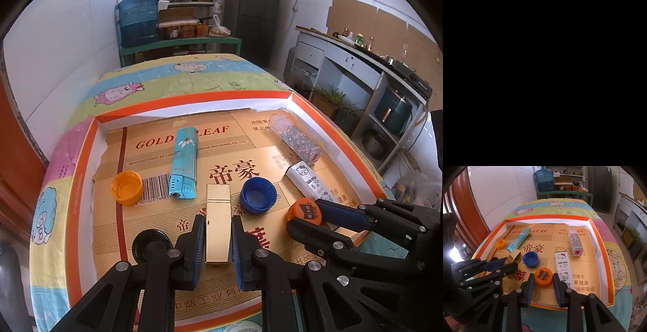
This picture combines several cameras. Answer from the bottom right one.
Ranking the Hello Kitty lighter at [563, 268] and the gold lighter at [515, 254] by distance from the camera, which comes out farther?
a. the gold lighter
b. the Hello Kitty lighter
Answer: a
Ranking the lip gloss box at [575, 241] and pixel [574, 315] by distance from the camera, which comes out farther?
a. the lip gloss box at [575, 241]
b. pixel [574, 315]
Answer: a
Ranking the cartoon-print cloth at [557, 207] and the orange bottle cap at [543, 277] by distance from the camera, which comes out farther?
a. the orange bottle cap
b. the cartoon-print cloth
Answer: b
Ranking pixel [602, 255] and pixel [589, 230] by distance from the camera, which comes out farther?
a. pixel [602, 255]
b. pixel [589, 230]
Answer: b
